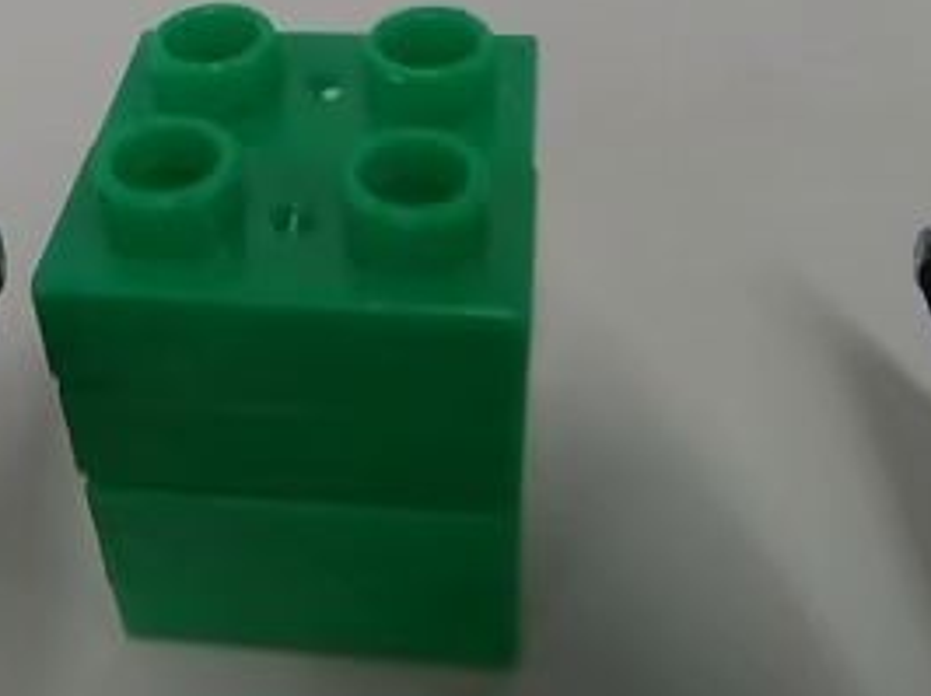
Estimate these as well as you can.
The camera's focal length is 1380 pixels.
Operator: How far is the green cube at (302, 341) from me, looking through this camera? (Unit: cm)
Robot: 8.3
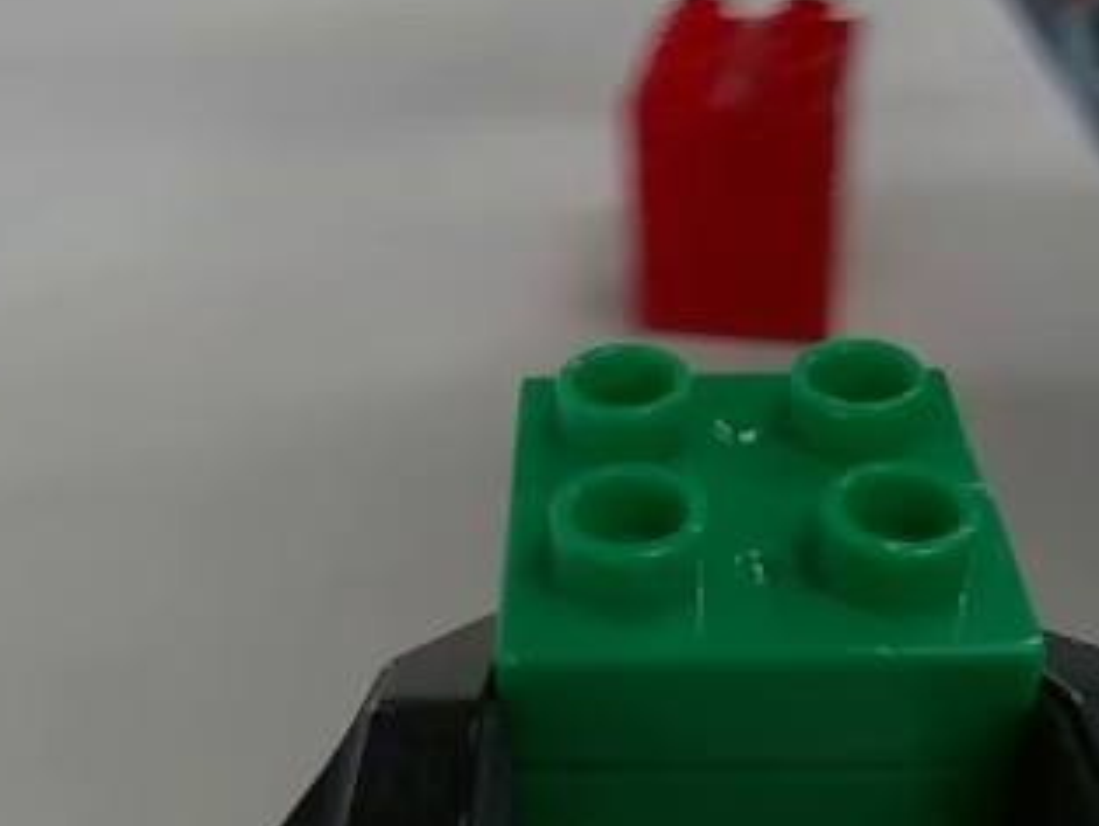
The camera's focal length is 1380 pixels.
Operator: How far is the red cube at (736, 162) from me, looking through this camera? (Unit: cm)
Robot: 19.2
